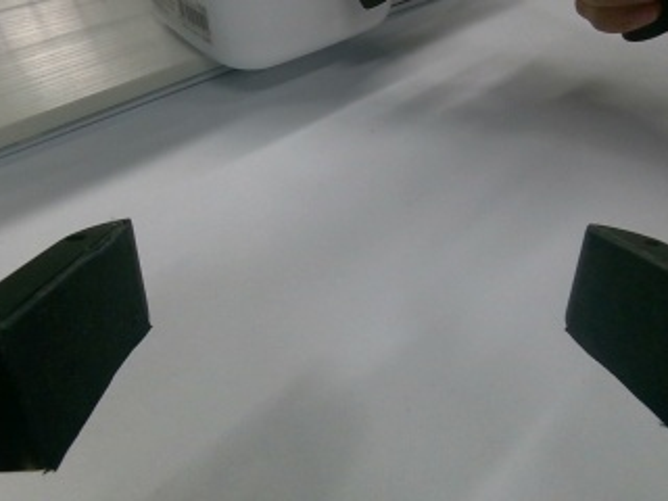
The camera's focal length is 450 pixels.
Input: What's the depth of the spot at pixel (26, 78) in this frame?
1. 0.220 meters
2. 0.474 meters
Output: 1. 0.220 meters
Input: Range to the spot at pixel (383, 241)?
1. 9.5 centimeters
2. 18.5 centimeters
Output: 2. 18.5 centimeters
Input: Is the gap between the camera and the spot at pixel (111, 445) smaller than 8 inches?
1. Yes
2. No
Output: 1. Yes
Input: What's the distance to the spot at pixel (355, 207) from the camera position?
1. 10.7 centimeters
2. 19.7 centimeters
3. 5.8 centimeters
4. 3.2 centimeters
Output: 2. 19.7 centimeters
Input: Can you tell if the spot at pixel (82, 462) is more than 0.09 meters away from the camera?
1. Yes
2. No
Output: 1. Yes
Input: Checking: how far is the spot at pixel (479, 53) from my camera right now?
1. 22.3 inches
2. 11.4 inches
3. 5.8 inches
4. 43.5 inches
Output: 2. 11.4 inches
